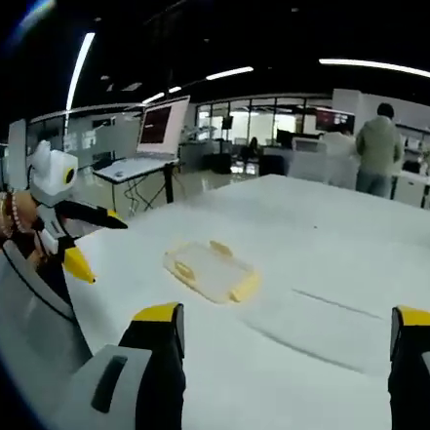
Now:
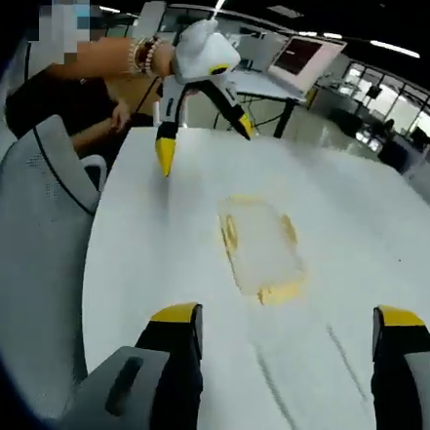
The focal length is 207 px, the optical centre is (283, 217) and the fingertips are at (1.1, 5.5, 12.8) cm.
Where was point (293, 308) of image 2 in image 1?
[261, 292]
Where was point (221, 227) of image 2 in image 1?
[173, 273]
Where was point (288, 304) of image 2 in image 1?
[257, 294]
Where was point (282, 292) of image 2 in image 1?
[246, 289]
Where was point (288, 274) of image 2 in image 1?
[239, 276]
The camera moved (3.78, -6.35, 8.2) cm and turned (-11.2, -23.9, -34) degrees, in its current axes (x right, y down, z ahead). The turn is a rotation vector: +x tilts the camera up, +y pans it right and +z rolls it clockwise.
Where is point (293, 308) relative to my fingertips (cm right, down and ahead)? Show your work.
Match in image 1: (261, 292)
Lens distortion: too large to triangulate
Depth by eye ~ 26.0 cm
Right of the camera ~ 1.4 cm
Down from the camera ~ 12.3 cm
Offset = (right, down, depth) - fingertips = (1.4, 12.3, 26.0) - (1.1, 5.5, 12.8) = (0.3, 6.8, 13.2) cm
Between the fingers? no
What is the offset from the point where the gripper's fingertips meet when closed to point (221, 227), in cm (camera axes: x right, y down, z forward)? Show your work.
Match in image 1: (173, 273)
Lens distortion: too large to triangulate
Depth by eye ~ 30.9 cm
Right of the camera ~ -9.5 cm
Down from the camera ~ 1.6 cm
Offset = (right, down, depth) - fingertips = (-9.5, 1.6, 30.9) - (1.1, 5.5, 12.8) = (-10.6, -3.9, 18.1) cm
Between the fingers? no
